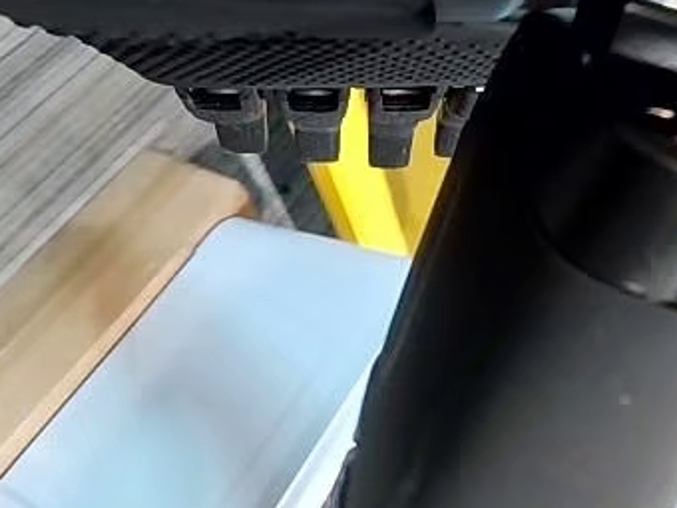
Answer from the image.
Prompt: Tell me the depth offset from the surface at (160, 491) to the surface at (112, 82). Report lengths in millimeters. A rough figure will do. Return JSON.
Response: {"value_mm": 200}

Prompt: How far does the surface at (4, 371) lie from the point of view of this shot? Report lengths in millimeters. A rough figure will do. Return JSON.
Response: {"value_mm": 663}

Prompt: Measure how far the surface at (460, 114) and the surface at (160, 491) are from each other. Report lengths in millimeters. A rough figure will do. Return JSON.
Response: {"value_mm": 491}

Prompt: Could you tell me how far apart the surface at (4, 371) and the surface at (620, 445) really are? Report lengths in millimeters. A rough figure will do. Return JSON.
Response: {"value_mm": 716}

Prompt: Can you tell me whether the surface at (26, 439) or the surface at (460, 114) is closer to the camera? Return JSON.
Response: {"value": "surface at (460, 114)"}

